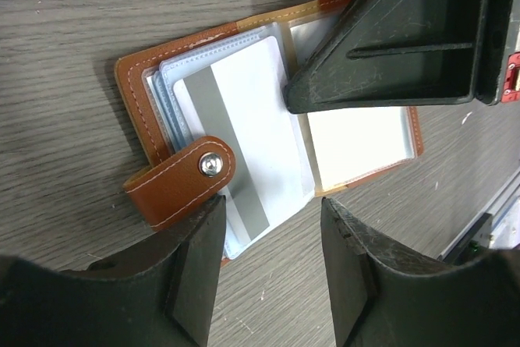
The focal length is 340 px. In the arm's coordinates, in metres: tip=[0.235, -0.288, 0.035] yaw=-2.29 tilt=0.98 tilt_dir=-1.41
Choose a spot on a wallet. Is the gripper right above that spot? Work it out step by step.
Wallet: at (202, 85)
Spot straight below the gripper: (253, 196)
Offset right in the image ≈ -0.024 m
Offset up in the image ≈ 0.051 m
Image right, in the arm's axes = (cos(yaw), sin(yaw)) = (cos(-2.29), sin(-2.29)) = (-0.659, -0.752)
Image up, in the arm's axes = (-sin(yaw), cos(yaw)) = (0.752, -0.659)
Move = offset right × image right + offset up × image up = -0.024 × (-0.659, -0.752) + 0.051 × (0.752, -0.659) = (0.054, -0.016) m
Target = tip + move = (0.235, -0.288) + (0.054, -0.016) = (0.289, -0.304) m
Distance to move = √(0.054² + (-0.016)²) = 0.056 m
Lined up (within 0.02 m)? 0.056 ≥ 0.02, so no
